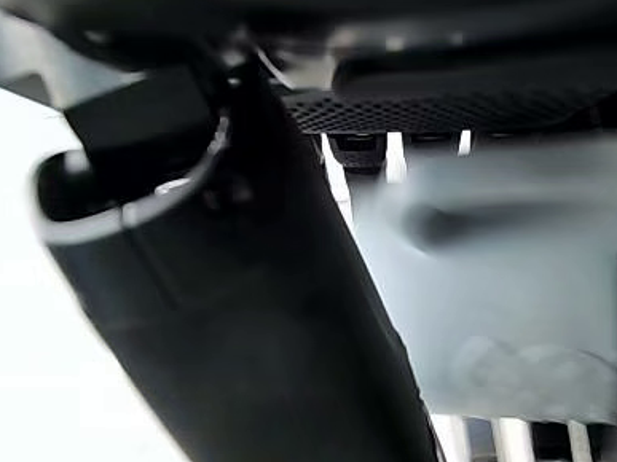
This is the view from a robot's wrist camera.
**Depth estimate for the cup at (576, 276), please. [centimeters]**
10.1

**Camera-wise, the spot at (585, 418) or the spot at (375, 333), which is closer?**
spot at (375, 333)

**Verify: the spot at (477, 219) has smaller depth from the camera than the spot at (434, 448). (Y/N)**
N.

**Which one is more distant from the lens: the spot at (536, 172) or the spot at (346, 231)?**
spot at (536, 172)

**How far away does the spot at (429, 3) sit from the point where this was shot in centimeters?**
5.0

